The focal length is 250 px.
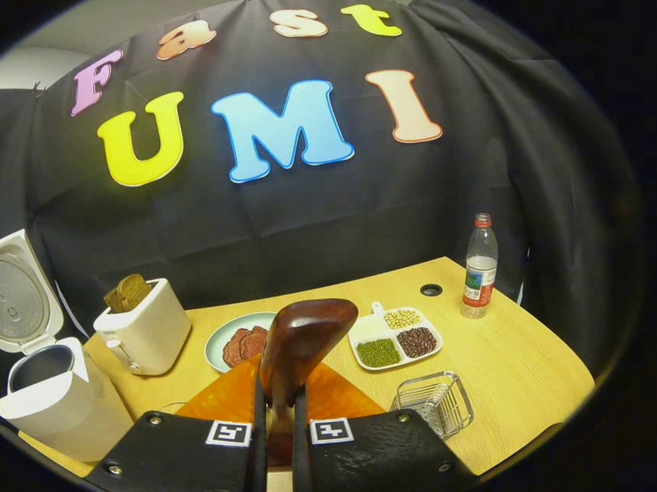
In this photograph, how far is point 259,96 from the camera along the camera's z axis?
55.2cm

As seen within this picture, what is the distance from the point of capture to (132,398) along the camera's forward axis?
0.271 m

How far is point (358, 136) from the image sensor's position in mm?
625

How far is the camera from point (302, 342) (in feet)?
0.245

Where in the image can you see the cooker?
[48, 404]

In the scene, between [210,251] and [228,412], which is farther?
[210,251]

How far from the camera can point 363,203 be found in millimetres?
679

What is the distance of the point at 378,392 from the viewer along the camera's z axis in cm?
30.6

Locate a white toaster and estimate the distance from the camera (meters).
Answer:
(148, 335), 0.336 meters

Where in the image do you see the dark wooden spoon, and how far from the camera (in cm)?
(305,335), 7.4 cm

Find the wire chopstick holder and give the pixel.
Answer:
[436, 404]

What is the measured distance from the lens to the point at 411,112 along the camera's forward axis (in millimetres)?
621

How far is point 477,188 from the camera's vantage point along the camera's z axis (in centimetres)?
66.4

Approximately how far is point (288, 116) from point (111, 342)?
28.92 inches

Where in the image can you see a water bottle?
(480,266)

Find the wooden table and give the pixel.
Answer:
[513,369]

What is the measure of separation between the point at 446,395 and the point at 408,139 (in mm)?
702

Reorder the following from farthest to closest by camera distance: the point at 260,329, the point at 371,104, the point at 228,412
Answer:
the point at 371,104, the point at 260,329, the point at 228,412

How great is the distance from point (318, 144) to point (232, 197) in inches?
11.17

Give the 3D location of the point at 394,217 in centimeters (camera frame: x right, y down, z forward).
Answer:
(19.7, -9.4, 70.4)

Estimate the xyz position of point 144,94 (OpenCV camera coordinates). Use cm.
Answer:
(-53.0, -55.9, 46.5)

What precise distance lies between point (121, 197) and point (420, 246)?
37.14 inches
